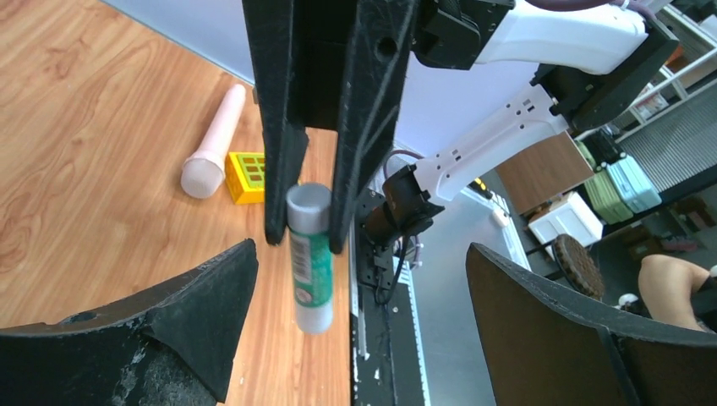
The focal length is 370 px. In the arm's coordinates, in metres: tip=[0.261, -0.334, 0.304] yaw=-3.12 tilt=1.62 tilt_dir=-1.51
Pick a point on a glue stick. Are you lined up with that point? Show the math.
Glue stick: pixel (309, 194)
Going straight down, the gripper lands at: (322, 283)
Offset right in the picture ≈ -0.026 m
Offset up in the picture ≈ 0.016 m
Picture right, in the arm's axes = (cos(yaw), sin(yaw)) = (cos(-3.12), sin(-3.12)) = (-1.000, -0.022)
Picture up, in the arm's axes = (-sin(yaw), cos(yaw)) = (0.022, -1.000)
Move = offset right × picture right + offset up × picture up = -0.026 × (-1.000, -0.022) + 0.016 × (0.022, -1.000) = (0.026, -0.015) m
Target = tip + move = (0.261, -0.334) + (0.026, -0.015) = (0.287, -0.349) m
Length of the move = √(0.026² + (-0.015)²) = 0.030 m
Lined up (within 0.02 m)? 0.030 ≥ 0.02, so no
